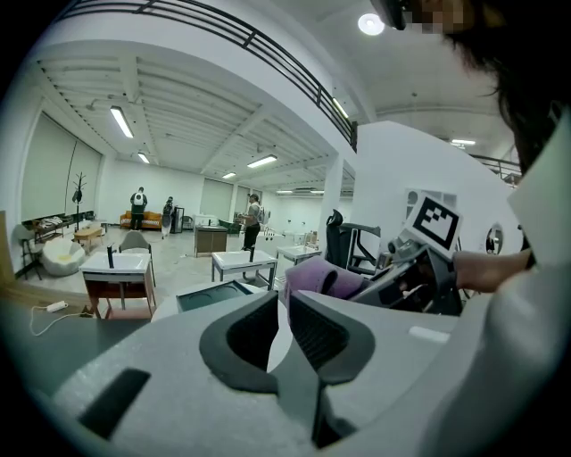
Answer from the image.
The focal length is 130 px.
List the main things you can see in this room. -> People, tables, chairs, an orange sofa, a coat rack, ceiling lights, a purple cloth, a gripper with a square marker
distance from camera to the cloth @ (320, 278) in centimetres? Roughly is fine. Reply in plain English. -> Around 14 cm.
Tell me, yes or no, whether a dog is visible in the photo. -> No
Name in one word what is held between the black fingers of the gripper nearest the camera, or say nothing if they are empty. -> Nothing
